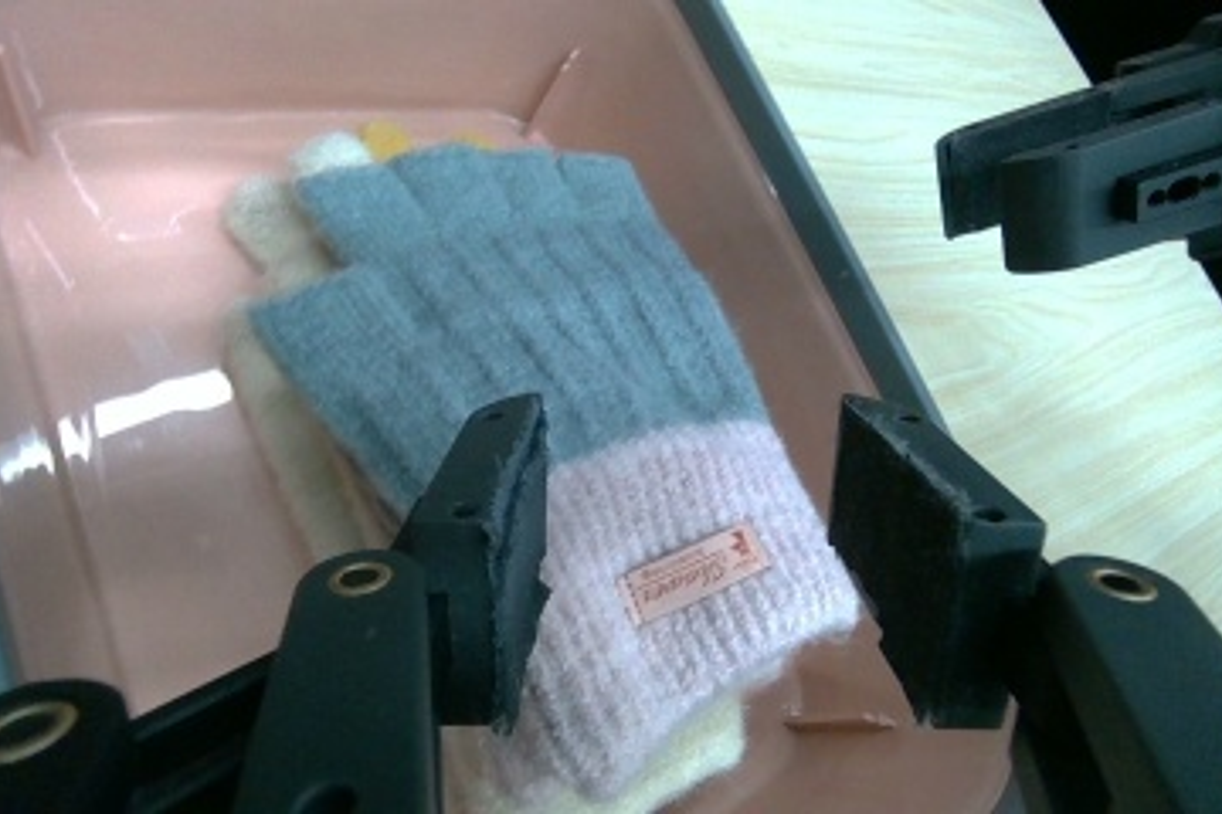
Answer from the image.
Distance, the small label at column 690, row 571 to the pink bin at column 117, row 205? No need to be exact. Don't use digits.
Eighteen centimetres.
I need the width of the small label. No need to be exact. Don't use digits.
One centimetre.
Order the small label and the cream glove by distance to the camera: which is closest?
The small label.
What's the depth of the pink bin in this frame? No need to be exact. Don't use digits.
Twenty centimetres.
